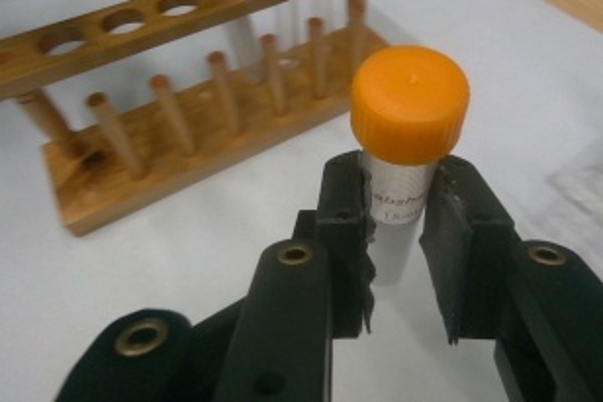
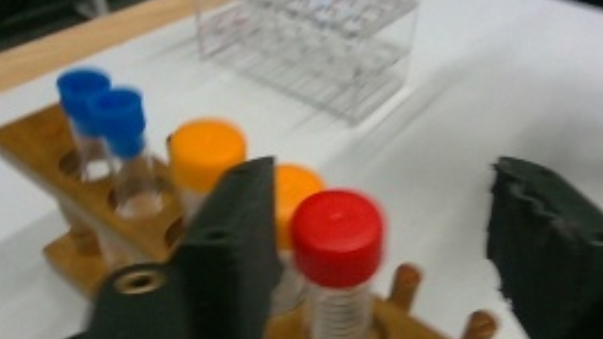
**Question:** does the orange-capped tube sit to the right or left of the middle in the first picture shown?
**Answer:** Right.

